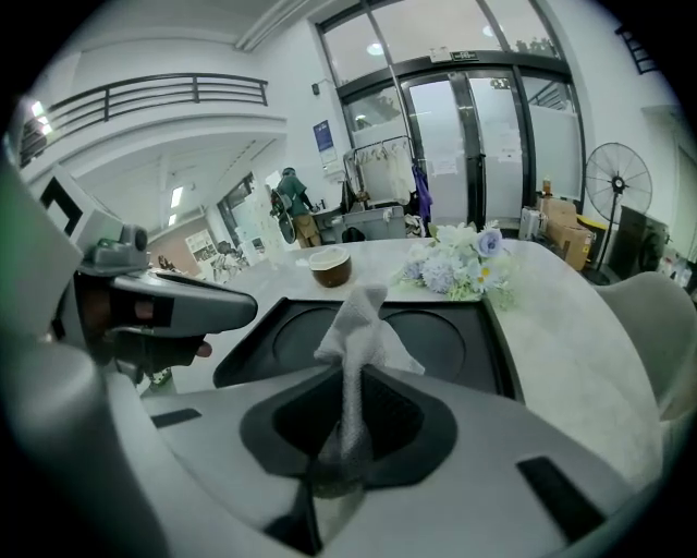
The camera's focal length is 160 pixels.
Input: Camera distance of the cloth at (356, 326) in m? Just the number. Answer 'missing' if you can't see it.
Output: 0.12
